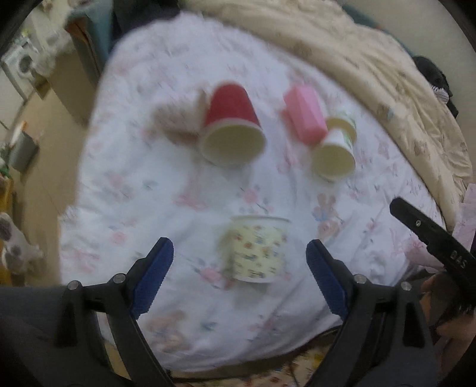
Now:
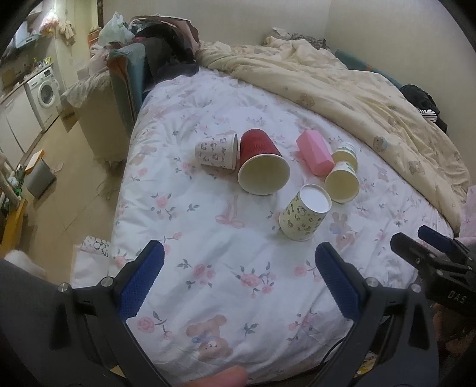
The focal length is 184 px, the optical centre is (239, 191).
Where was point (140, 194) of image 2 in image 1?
[95, 174]
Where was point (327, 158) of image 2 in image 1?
[319, 124]
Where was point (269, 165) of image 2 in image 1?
[240, 135]
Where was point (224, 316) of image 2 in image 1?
[183, 311]
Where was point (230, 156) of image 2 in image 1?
[193, 119]
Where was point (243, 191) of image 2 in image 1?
[208, 162]
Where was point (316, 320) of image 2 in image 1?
[281, 322]
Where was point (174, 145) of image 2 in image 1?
[135, 105]
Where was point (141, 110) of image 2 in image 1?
[105, 68]
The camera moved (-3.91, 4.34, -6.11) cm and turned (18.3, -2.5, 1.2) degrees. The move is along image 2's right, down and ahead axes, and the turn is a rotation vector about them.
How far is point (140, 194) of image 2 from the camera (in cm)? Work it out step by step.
Match in image 1: (95, 174)
Lens distortion: too large to triangulate
Depth ≈ 27.6 cm
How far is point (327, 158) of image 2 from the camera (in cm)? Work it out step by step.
Match in image 1: (319, 124)
Lens distortion: too large to triangulate
Depth ≈ 34.1 cm
